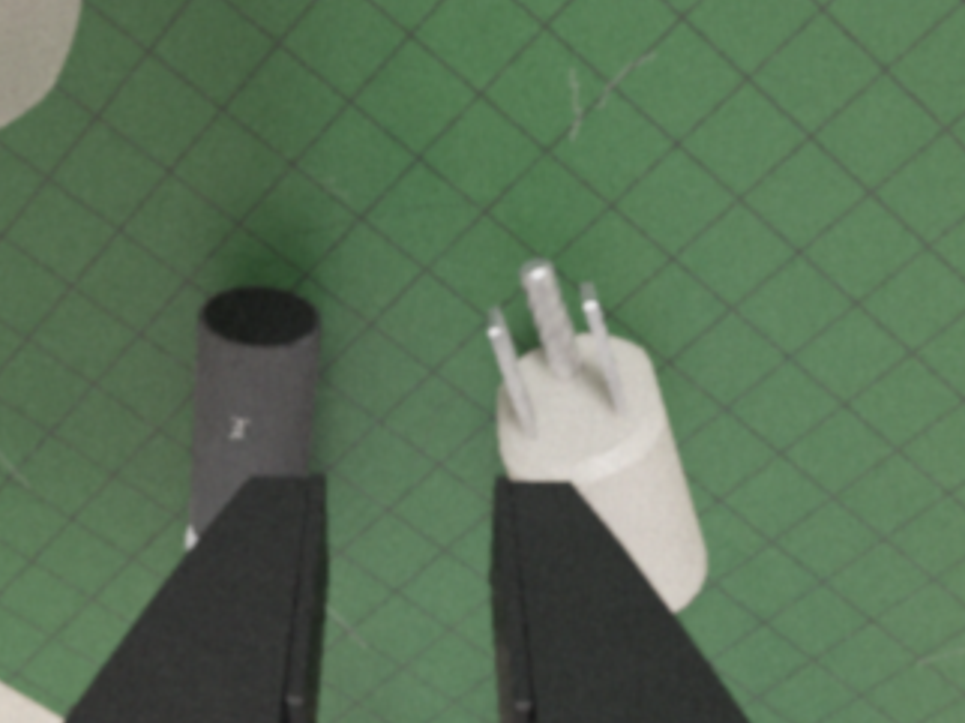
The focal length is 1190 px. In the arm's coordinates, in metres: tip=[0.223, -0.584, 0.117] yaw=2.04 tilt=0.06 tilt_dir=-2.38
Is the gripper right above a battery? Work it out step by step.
Battery: pixel (250, 394)
Going straight down, the gripper lands at: (415, 343)
Error right in the image ≈ -0.023 m
Error up in the image ≈ 0.003 m
Image right, in the arm's axes = (cos(yaw), sin(yaw)) = (cos(2.04), sin(2.04)) = (-0.452, 0.892)
Image up, in the arm's axes = (-sin(yaw), cos(yaw)) = (-0.892, -0.452)
Move = error right · image right + error up · image up = -0.023 · (-0.452, 0.892) + 0.003 · (-0.892, -0.452) = (0.008, -0.022) m
New position = tip + move = (0.223, -0.584) + (0.008, -0.022) = (0.231, -0.606) m
Distance to move = √(0.008² + (-0.022)²) = 0.023 m
Lined up (within 0.02 m)? 0.023 ≥ 0.02, so no
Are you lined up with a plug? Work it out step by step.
Plug: pixel (597, 433)
Going straight down, the gripper lands at: (415, 343)
Error right in the image ≈ 0.024 m
Error up in the image ≈ 0.003 m
Image right, in the arm's axes = (cos(yaw), sin(yaw)) = (cos(2.04), sin(2.04)) = (-0.452, 0.892)
Image up, in the arm's axes = (-sin(yaw), cos(yaw)) = (-0.892, -0.452)
Move = error right · image right + error up · image up = 0.024 · (-0.452, 0.892) + 0.003 · (-0.892, -0.452) = (-0.014, 0.020) m
New position = tip + move = (0.223, -0.584) + (-0.014, 0.020) = (0.209, -0.564) m
Distance to move = √((-0.014)² + 0.020²) = 0.024 m
Lined up (within 0.02 m)? 0.024 ≥ 0.02, so no
